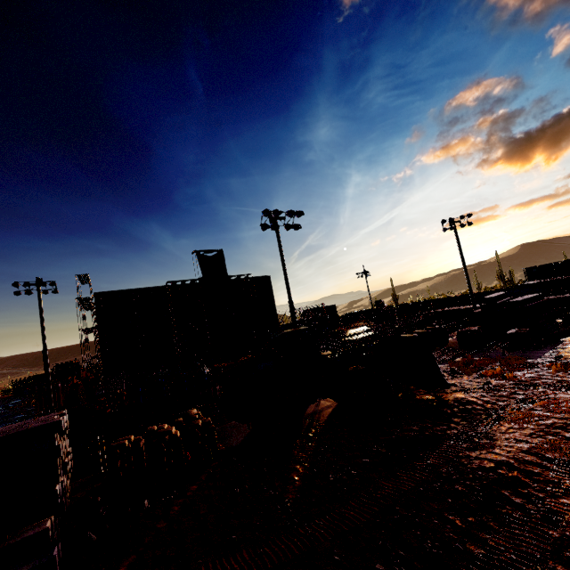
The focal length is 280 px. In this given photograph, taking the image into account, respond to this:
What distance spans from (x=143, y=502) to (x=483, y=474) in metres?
9.63

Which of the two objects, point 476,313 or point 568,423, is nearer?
point 568,423

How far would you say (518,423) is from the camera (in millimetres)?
9523

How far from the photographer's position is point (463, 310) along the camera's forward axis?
53281mm

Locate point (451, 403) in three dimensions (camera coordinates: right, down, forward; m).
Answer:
(6.80, 4.83, 11.67)

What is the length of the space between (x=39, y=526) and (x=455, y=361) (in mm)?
20778

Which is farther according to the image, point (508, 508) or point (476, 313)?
point (476, 313)

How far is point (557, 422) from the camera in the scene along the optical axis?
9.00 meters

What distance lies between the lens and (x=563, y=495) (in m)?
6.27

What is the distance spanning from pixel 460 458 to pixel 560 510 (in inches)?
98.1

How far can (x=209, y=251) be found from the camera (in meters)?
41.6

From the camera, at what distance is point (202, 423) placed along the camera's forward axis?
37.7 feet

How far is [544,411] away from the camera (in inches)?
391

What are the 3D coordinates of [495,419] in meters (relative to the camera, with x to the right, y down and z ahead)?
(7.40, 4.74, 10.02)

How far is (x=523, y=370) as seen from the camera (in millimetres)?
14555

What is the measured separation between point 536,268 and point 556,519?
5860cm

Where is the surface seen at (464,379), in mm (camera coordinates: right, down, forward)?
(9268, 4899, 14719)

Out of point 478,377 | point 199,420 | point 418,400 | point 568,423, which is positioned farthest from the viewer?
point 478,377

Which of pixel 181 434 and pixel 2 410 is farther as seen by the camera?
pixel 2 410

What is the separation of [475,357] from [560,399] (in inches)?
319

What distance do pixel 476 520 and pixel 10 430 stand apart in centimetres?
1323

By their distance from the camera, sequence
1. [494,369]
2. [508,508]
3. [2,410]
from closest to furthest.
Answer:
[508,508], [494,369], [2,410]

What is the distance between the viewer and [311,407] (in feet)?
48.8
